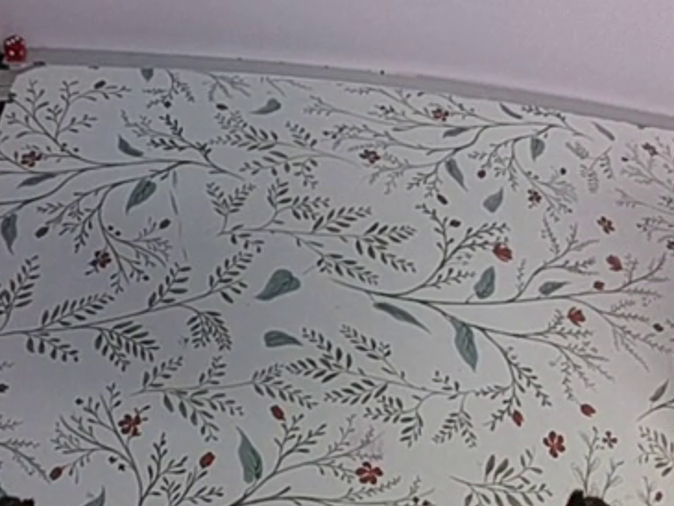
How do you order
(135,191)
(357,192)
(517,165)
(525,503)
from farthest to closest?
(517,165)
(357,192)
(135,191)
(525,503)

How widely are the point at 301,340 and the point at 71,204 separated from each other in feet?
0.606

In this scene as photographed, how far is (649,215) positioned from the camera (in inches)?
20.93

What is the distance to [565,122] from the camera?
57.9 centimetres

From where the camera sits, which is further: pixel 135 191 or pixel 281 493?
pixel 135 191

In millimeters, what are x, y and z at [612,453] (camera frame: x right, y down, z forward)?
(188, 137, 389)

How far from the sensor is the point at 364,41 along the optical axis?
551mm

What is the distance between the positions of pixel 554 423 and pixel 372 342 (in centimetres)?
13.5

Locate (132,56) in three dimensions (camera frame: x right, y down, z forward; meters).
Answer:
(-0.179, -0.173, 0.515)

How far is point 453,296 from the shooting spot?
1.420ft

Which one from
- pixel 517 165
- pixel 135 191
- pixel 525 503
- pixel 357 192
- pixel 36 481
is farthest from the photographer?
pixel 517 165

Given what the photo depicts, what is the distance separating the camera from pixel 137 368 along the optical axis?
0.355 meters

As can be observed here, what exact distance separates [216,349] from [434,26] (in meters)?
0.353

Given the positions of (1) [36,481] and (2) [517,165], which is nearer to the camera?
(1) [36,481]

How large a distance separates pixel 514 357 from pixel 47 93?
40.8 cm

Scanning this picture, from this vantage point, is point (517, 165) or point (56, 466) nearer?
point (56, 466)

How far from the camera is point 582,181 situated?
53.4cm

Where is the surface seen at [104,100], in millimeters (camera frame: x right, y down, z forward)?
(-184, -121, 466)

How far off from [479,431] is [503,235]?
0.535ft

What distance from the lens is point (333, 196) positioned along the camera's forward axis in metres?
0.460

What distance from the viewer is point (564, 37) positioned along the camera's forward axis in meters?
0.561

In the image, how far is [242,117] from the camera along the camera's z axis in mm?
486

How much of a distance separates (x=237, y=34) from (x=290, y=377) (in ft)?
1.038
